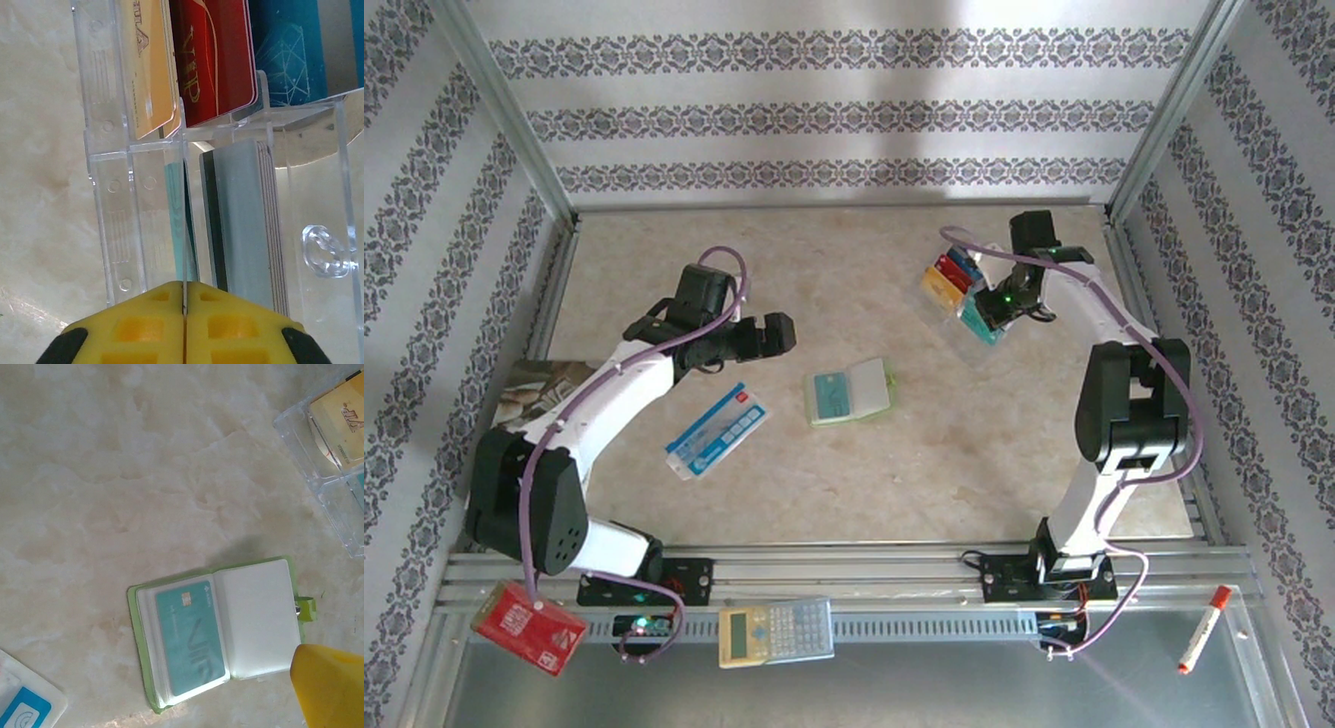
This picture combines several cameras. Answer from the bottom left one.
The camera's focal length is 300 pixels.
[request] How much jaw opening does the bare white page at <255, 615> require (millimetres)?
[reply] 68 mm
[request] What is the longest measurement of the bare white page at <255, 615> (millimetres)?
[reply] 96 mm
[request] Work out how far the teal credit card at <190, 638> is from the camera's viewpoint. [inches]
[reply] 9.9 in
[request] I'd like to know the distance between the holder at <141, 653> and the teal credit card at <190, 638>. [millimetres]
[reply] 43 mm
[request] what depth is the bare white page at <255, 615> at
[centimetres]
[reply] 26.3 cm
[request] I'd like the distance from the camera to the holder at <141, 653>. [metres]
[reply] 0.239 m
